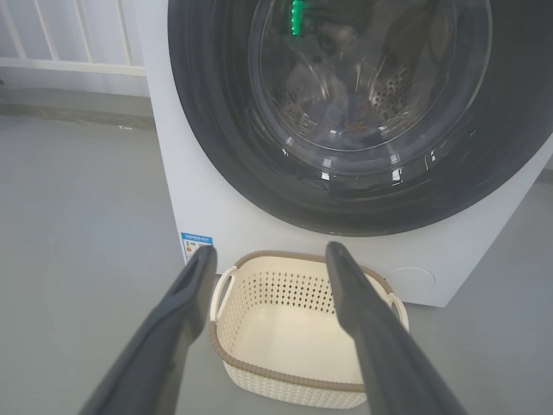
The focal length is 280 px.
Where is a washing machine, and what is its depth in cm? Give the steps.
Pixel: (362, 117)
Endpoints: (162, 153), (550, 153)
Apparent size = 550 - 162 = 388 px
Actual size ≈ 57.4 cm
Distance = focal length × actual size / apparent size = 280 × 57.4 / 388 = 41.4 cm
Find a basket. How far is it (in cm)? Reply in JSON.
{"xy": [283, 344], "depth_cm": 52.8}
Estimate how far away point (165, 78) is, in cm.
38.5
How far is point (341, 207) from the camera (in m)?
0.429
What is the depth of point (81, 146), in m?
0.977
